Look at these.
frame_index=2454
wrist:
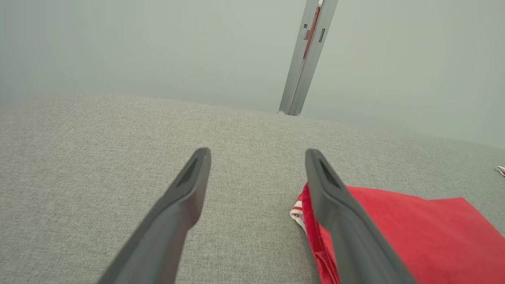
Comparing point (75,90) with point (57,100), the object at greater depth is point (75,90).
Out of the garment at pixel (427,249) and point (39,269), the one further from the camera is the garment at pixel (427,249).
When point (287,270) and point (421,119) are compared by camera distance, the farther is point (421,119).
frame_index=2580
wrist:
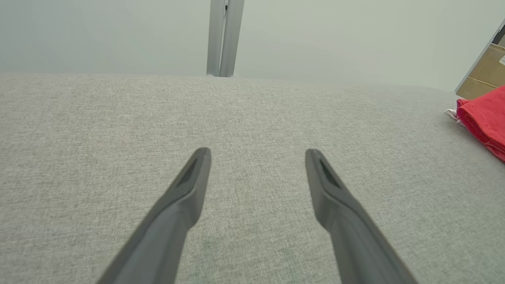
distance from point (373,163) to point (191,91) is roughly 0.216 m
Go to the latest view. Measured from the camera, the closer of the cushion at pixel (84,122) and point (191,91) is the cushion at pixel (84,122).
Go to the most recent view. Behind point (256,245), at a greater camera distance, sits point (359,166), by 0.076 m.
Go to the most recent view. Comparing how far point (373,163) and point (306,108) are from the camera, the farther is point (306,108).
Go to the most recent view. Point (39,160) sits 0.163 m from the camera.
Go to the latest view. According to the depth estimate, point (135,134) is 0.201 m from the camera.
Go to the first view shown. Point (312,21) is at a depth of 0.632 m.
